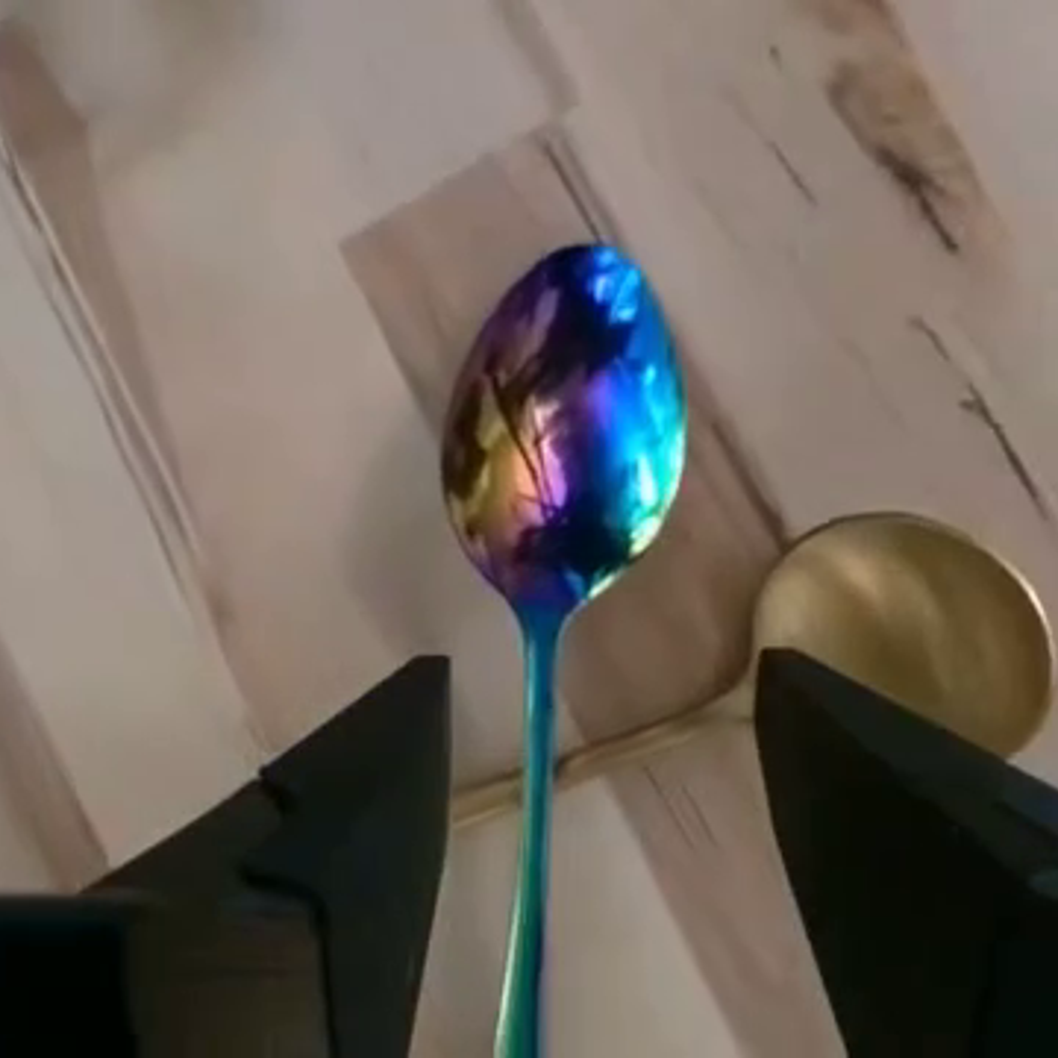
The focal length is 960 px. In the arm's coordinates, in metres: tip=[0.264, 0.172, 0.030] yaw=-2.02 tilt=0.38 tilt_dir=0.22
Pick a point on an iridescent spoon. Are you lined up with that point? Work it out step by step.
Iridescent spoon: pixel (565, 442)
Where the gripper would land: (647, 633)
Offset right in the image: about -0.009 m
Offset up in the image: about 0.029 m
Image right, in the arm's axes = (cos(yaw), sin(yaw)) = (cos(-2.02), sin(-2.02)) = (-0.434, -0.901)
Image up, in the arm's axes = (-sin(yaw), cos(yaw)) = (0.901, -0.434)
Move = offset right * image right + offset up * image up = -0.009 * (-0.434, -0.901) + 0.029 * (0.901, -0.434) = (0.030, -0.004) m
New position = tip + move = (0.264, 0.172) + (0.030, -0.004) = (0.294, 0.168) m
Length of the move = sqrt(0.030^2 + (-0.004)^2) = 0.030 m
Lined up (within 0.02 m)? 0.030 >= 0.02, so no
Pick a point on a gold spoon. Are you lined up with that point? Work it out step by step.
Gold spoon: pixel (909, 630)
Where the gripper would land: (647, 633)
Offset right in the image: about 0.038 m
Offset up in the image: about 0.003 m
Image right, in the arm's axes = (cos(yaw), sin(yaw)) = (cos(-2.02), sin(-2.02)) = (-0.434, -0.901)
Image up, in the arm's axes = (-sin(yaw), cos(yaw)) = (0.901, -0.434)
Move = offset right * image right + offset up * image up = 0.038 * (-0.434, -0.901) + 0.003 * (0.901, -0.434) = (-0.014, -0.036) m
New position = tip + move = (0.264, 0.172) + (-0.014, -0.036) = (0.250, 0.136) m
Length of the move = sqrt((-0.014)^2 + (-0.036)^2) = 0.039 m
Lined up (within 0.02 m)? 0.039 >= 0.02, so no
